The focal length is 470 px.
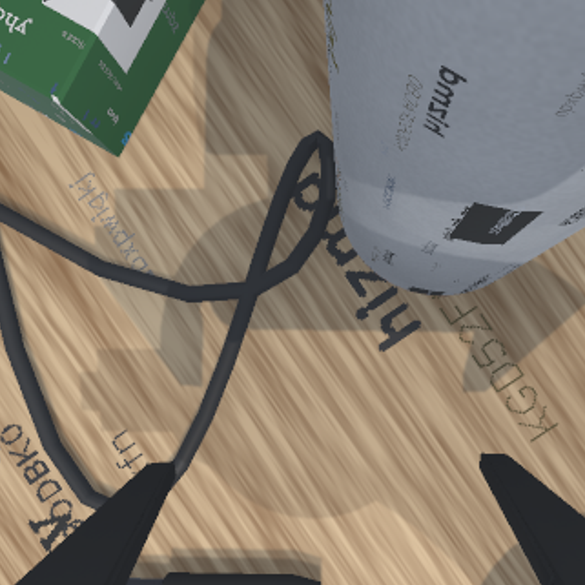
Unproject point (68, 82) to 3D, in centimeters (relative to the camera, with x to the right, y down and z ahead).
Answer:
(-4.7, -4.3, 11.5)

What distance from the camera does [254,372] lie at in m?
0.127

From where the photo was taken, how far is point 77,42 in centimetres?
11.6

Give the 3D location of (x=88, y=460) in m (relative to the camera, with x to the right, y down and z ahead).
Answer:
(-0.056, 0.048, 0.128)

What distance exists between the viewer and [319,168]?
0.134 metres

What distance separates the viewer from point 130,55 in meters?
0.128

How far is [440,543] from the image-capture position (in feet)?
0.370

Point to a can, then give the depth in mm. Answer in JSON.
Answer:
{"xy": [553, 42], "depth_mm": 33}

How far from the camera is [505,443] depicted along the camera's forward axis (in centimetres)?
11.5

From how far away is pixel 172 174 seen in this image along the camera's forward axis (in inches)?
5.46

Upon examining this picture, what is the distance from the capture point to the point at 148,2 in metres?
0.126
